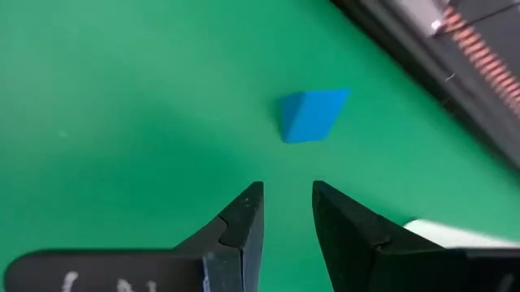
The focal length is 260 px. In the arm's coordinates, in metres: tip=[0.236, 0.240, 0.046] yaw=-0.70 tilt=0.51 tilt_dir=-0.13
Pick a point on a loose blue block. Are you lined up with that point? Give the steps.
Loose blue block: at (313, 116)
Where the gripper would land: (244, 175)
Error right in the picture ≈ 0.041 m
Error up in the picture ≈ 0.034 m
Picture right, in the arm's axes = (cos(yaw), sin(yaw)) = (cos(-0.70), sin(-0.70)) = (0.765, -0.644)
Picture up, in the arm's axes = (-sin(yaw), cos(yaw)) = (0.644, 0.765)
Move = error right * picture right + error up * picture up = 0.041 * (0.765, -0.644) + 0.034 * (0.644, 0.765) = (0.053, 0.000) m
Goal = tip + move = (0.236, 0.240) + (0.053, 0.000) = (0.289, 0.240) m
Length of the move = sqrt(0.053^2 + 0.000^2) = 0.053 m
Lined up (within 0.02 m)? 0.053 >= 0.02, so no
